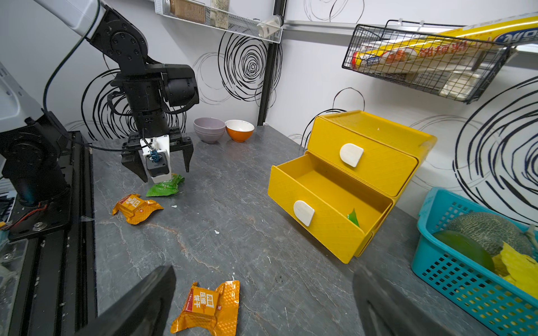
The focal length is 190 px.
- How far left/right must the TCP travel to sit in line with the white tab handle near column 303, row 210? Give it in cm. Roughly is fine.
- Right by 6 centimetres
- Robot, is the drawer near column 385, row 167 under 40 centimetres from your finger tips? Answer yes or no.
- Yes
- Operator question: is the green cookie packet near column 165, row 188 on the right of the gripper? Answer yes or no.
- No
